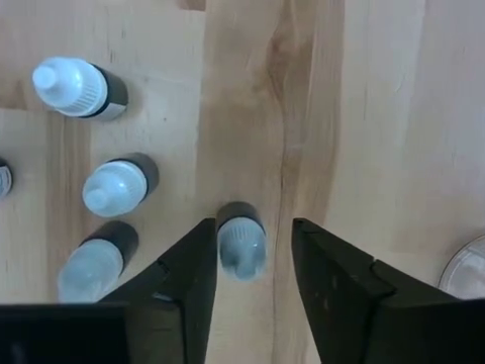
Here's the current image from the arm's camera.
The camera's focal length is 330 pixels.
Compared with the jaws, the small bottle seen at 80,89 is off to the left.
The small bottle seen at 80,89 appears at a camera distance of 94 mm.
